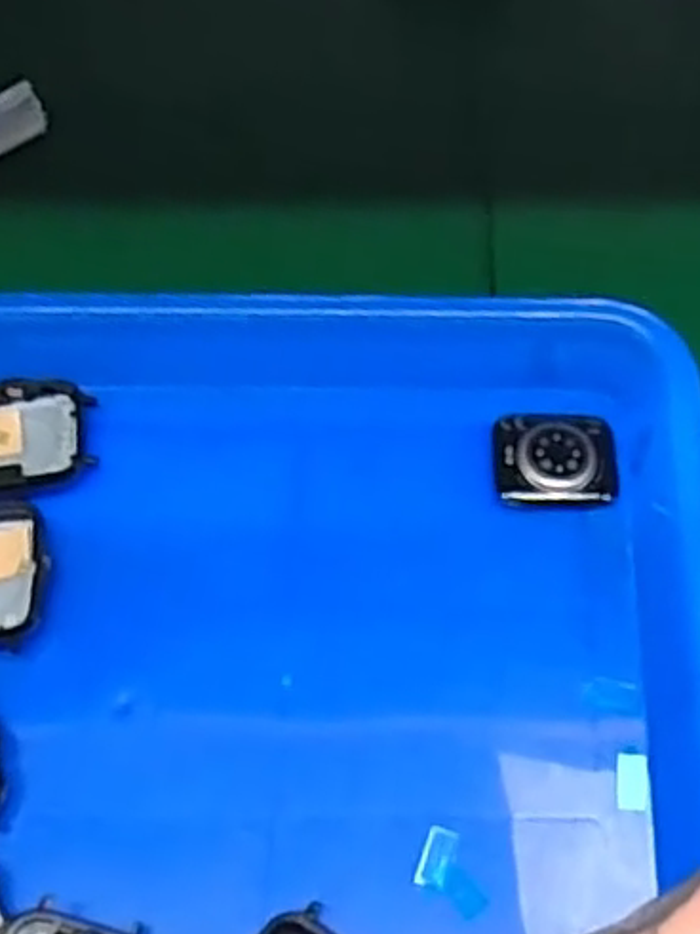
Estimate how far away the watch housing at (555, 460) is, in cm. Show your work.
Opposite edges: (492, 460), (616, 460)
Physical size ≈ 3.9 cm
Apparent size = 616 - 492 = 124 px
Focal length ≈ 1140 px
Distance = focal length * physical size / apparent size = 1140 * 3.9 / 124 = 35.9 cm
